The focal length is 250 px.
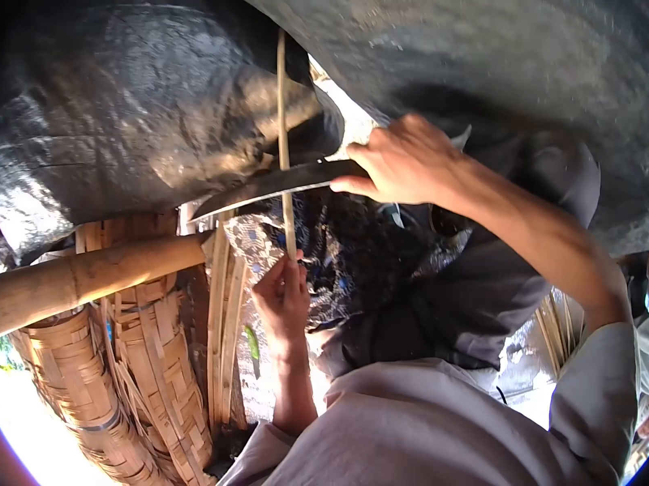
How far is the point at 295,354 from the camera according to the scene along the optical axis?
10.95 inches

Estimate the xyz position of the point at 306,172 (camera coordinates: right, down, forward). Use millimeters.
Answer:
(-22, -87, 298)

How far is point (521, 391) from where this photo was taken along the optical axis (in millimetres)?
443

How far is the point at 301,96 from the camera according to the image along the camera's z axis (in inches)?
16.03

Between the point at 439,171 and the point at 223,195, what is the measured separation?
287 mm

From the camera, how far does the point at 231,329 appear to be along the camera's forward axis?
619mm

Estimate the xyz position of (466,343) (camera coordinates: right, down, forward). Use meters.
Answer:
(0.220, 0.161, 0.321)

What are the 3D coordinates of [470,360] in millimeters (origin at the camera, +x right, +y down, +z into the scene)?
(236, 198, 326)

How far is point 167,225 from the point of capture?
0.567 meters

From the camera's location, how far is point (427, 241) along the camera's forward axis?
1.575ft

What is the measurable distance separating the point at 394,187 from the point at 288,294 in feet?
0.545

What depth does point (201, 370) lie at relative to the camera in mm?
722

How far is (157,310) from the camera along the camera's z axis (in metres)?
0.510

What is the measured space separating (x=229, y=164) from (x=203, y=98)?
172 millimetres

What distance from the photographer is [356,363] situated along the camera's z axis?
1.247 ft
